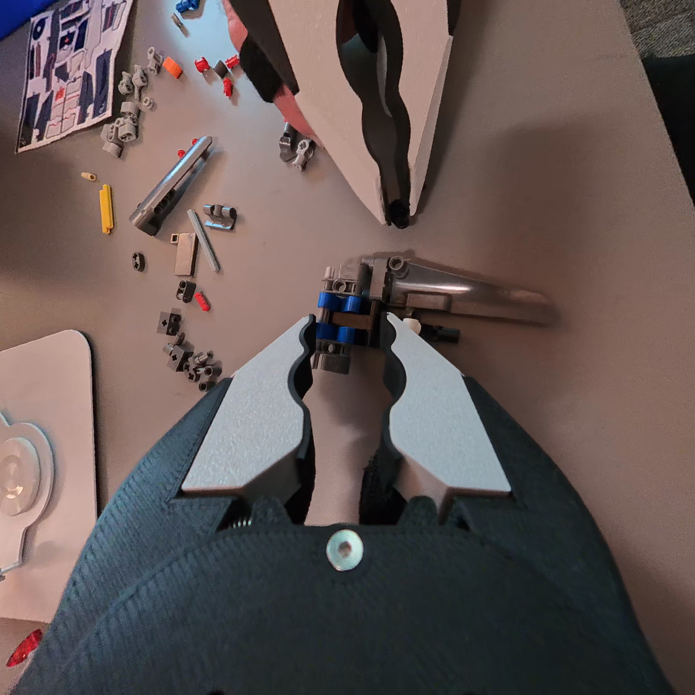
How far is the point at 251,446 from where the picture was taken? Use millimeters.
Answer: ~71 millimeters
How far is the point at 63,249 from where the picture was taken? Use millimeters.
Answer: ~266 millimeters
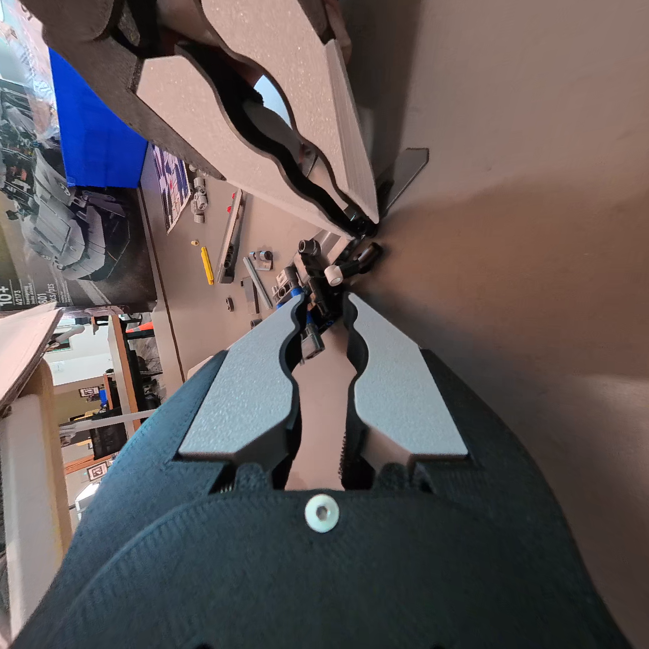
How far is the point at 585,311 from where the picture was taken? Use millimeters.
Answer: ~84 millimeters
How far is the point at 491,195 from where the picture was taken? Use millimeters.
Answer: ~98 millimeters
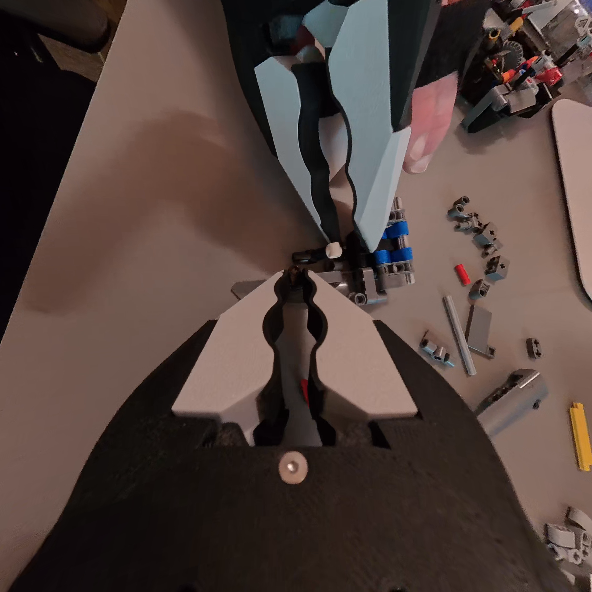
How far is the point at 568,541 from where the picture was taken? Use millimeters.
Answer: ~151 millimeters
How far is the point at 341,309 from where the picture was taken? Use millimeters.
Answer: ~100 millimeters
